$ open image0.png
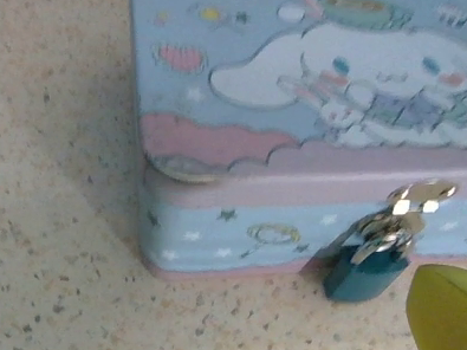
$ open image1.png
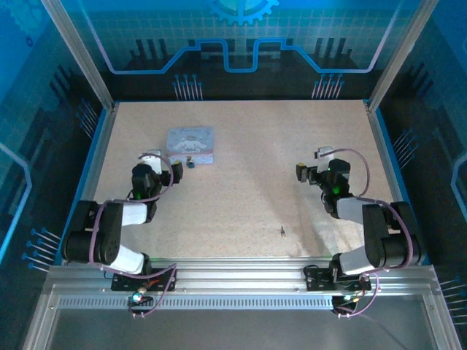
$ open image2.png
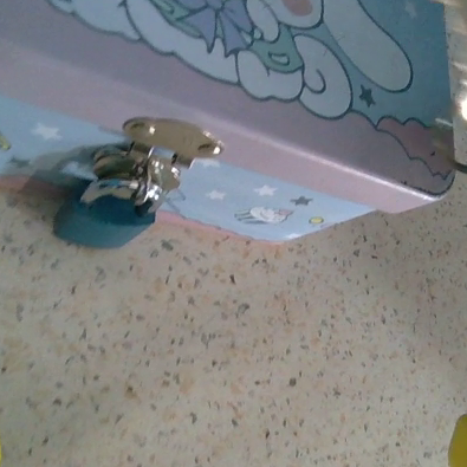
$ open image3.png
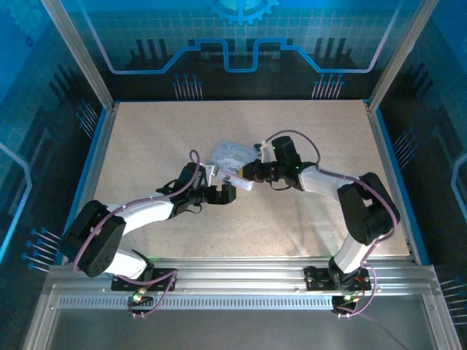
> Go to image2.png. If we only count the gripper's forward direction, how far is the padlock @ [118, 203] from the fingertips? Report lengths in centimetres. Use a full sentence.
Along where the gripper points, the separation between its tips and the padlock @ [118, 203] is 5.3 cm.
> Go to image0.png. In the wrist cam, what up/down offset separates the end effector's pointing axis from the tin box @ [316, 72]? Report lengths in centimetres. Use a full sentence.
To bring the jaws onto the tin box @ [316, 72] vertically in the wrist view, the gripper should travel 1.5 cm up.
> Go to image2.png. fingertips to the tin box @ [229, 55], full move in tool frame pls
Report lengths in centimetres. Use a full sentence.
Relative to the jaws and in their own frame, the tin box @ [229, 55] is 0.1 cm to the right, 6.9 cm up and 4.0 cm forward.
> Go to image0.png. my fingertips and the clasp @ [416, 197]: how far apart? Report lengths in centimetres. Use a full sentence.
The clasp @ [416, 197] lies roughly 9.0 cm from the fingertips.
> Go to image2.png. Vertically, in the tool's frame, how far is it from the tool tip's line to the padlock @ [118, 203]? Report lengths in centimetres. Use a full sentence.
Measured in the wrist cam image, the padlock @ [118, 203]'s vertical distance from the end effector's aim line is 3.1 cm up.
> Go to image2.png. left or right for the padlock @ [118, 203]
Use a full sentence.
With respect to the fingers, the padlock @ [118, 203] is located on the left.
